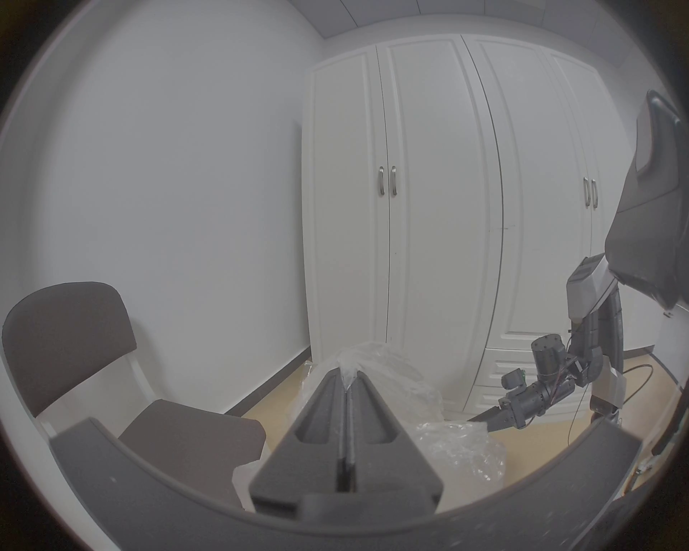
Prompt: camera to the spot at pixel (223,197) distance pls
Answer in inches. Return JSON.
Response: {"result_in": 25.3}

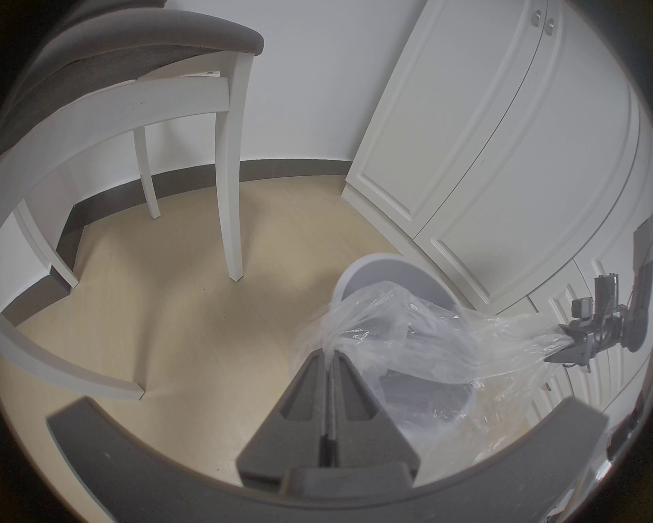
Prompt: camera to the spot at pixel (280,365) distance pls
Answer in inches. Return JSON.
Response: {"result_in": 12.5}

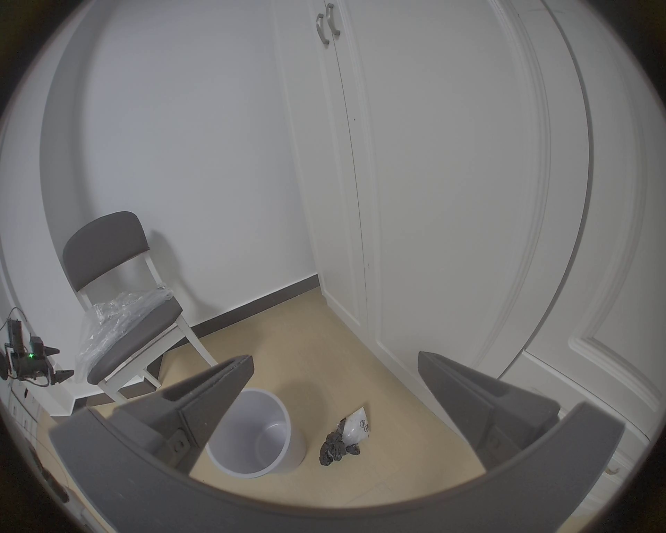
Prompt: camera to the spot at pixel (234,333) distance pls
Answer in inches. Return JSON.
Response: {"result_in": 35.7}

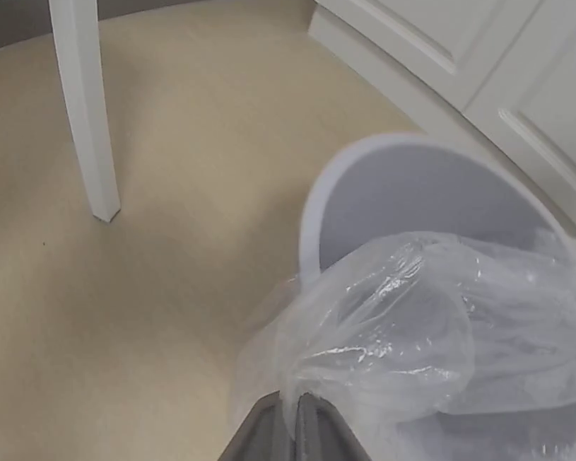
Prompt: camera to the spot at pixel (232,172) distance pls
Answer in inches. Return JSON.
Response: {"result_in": 19.8}

